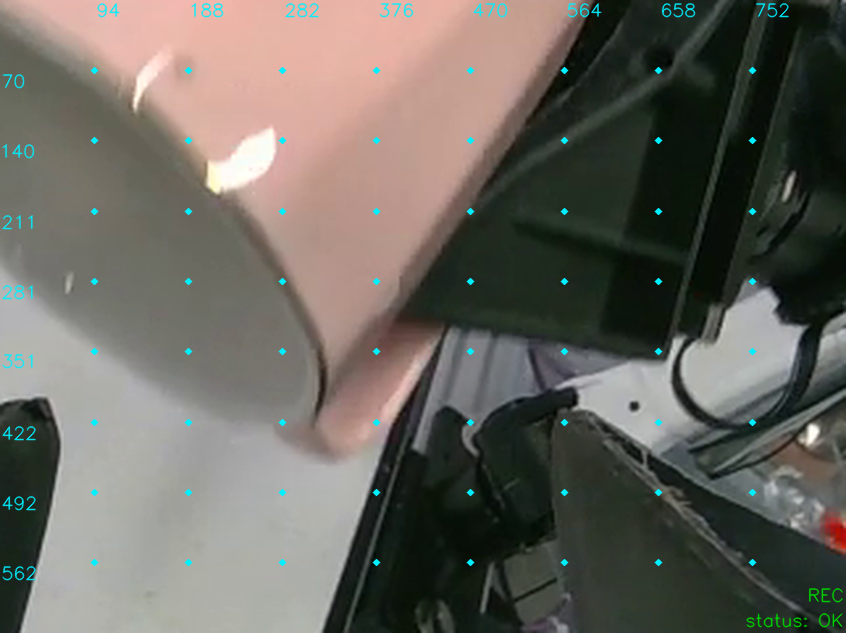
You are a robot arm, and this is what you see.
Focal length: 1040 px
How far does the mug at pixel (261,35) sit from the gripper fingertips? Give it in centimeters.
I'd put it at 6.1 cm.
